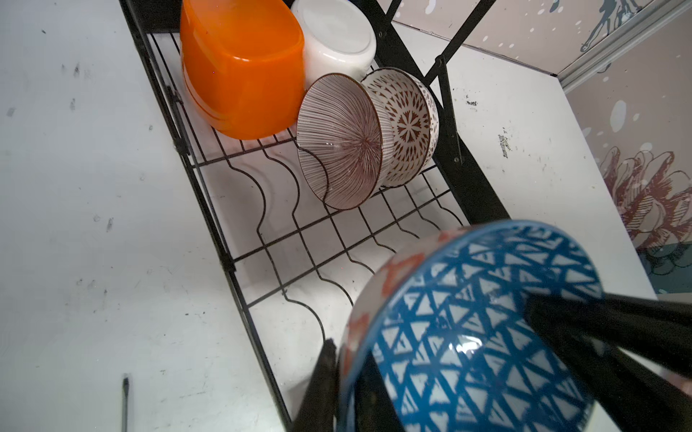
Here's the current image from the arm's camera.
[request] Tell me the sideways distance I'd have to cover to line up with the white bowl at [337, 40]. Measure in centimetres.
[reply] 0.4 cm to the left.
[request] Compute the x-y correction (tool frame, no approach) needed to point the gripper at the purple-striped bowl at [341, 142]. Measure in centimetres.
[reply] 0.0 cm to the left; 3.3 cm up.
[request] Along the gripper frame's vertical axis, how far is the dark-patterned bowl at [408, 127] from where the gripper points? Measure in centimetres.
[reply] 5.0 cm up.
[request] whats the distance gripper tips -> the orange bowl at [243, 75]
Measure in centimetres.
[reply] 19.6 cm.
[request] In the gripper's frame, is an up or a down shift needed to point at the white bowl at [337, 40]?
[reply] Up.
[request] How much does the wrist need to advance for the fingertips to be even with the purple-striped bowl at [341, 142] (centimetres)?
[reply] 19.8 cm.
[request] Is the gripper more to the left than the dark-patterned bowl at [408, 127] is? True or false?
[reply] True.
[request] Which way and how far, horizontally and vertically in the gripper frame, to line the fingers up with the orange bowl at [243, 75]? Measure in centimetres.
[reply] 7.7 cm to the left; 9.1 cm up.
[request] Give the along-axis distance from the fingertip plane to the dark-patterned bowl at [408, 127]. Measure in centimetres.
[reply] 17.9 cm.
